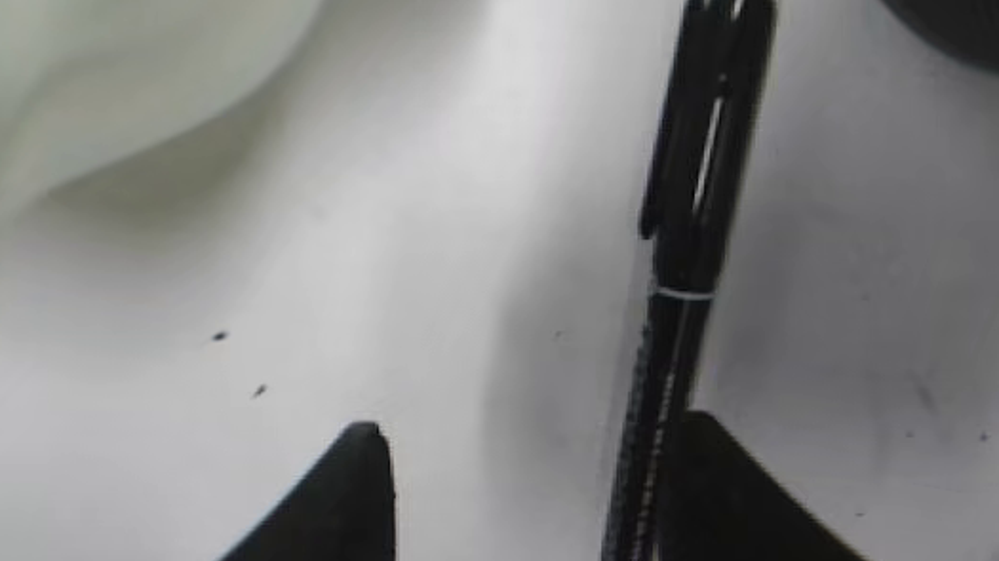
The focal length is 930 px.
From the wrist camera, does the black pen show up left or right of the gripper?
1) left
2) right
2
From what the wrist cam shows, up or down to be dead-on the black pen?
1) up
2) down
1
Report the distance the black pen lies ahead of the fingertips along the gripper's heading.
1) 4.9 centimeters
2) 10.2 centimeters
3) 1.2 centimeters
4) 2.4 centimeters
1
